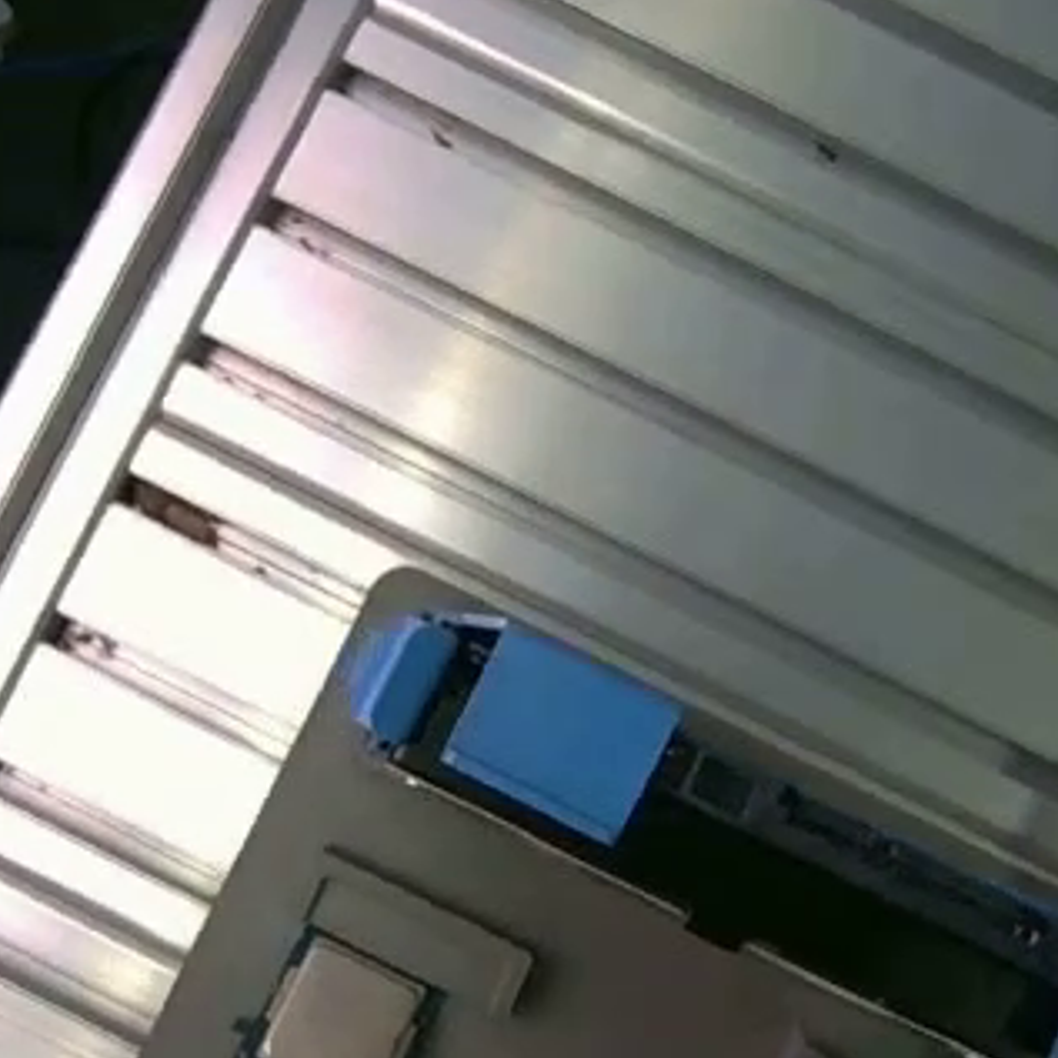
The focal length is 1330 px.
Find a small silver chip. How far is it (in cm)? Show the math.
Location: (338, 1022)
Opposite edges: (277, 992), (402, 1054)
Size in the image = sqrt((402 - 277)**2 + (1054 - 992)**2) = 140 px
Actual size ~ 3.3 cm
Depth = focal length * actual size / size in the image = 1330 * 3.3 / 140 = 31.4 cm
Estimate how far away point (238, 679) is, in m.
0.337
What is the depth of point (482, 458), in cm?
33.9
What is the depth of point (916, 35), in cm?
34.8
